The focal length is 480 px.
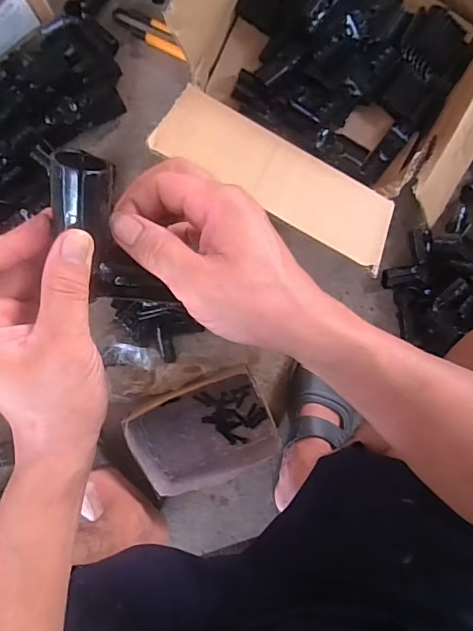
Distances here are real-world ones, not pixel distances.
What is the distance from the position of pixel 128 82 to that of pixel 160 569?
2.231 feet

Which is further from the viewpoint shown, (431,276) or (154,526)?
(431,276)

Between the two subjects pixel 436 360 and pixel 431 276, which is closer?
pixel 436 360

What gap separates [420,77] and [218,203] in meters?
0.578

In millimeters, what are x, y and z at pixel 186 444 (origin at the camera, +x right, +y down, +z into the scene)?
(-78, 214, 744)

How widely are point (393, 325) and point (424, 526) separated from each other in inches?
15.79

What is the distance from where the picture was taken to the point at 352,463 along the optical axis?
1.594 ft

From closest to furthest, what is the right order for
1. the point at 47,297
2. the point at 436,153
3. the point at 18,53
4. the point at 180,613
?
the point at 47,297
the point at 180,613
the point at 436,153
the point at 18,53

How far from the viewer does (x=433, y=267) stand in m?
0.754

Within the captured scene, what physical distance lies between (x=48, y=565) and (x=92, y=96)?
65.3cm

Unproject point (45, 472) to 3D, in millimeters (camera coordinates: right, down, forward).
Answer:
(-111, 94, 271)

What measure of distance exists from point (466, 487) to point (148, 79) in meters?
0.715

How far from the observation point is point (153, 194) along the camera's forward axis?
0.975 ft

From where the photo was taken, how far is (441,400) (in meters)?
0.277

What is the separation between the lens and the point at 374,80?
0.701m

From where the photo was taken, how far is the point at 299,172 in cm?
61.9

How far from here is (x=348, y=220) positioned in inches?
23.93

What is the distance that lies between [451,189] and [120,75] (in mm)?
522

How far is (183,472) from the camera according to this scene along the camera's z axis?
2.425 feet

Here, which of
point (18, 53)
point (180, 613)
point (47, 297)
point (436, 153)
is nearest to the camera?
point (47, 297)

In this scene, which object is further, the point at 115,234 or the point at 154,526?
the point at 154,526

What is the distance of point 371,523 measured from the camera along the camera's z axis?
0.446 meters

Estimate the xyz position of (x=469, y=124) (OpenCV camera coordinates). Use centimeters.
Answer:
(31.1, -24.5, 66.7)
